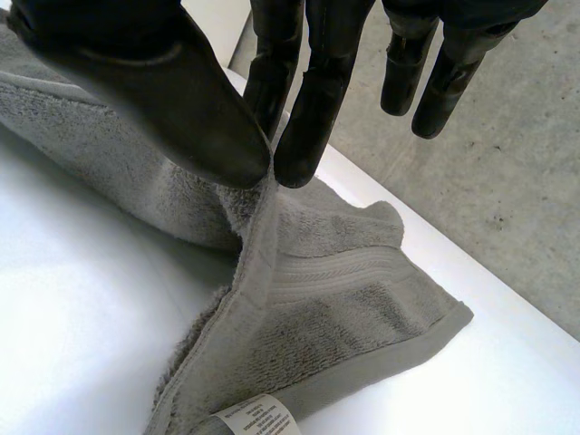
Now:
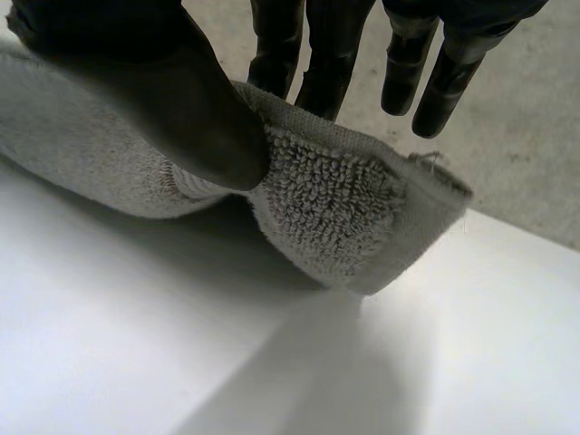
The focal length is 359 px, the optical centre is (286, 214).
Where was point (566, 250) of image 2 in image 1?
out of view
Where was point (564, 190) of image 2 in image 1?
out of view
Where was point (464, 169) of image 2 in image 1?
[578, 289]
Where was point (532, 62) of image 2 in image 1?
out of view
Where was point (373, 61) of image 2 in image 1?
[502, 136]
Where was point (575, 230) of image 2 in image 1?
out of view
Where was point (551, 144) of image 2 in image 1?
out of view
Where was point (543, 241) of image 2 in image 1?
out of view
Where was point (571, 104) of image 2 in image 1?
out of view
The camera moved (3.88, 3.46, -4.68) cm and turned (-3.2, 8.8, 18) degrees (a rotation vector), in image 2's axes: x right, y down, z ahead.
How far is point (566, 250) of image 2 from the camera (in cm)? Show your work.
In image 1: out of view, so can't triangulate
Estimated depth ≈ 56.1 cm
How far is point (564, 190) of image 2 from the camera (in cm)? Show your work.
In image 1: out of view, so can't triangulate
Estimated depth ≈ 56.4 cm
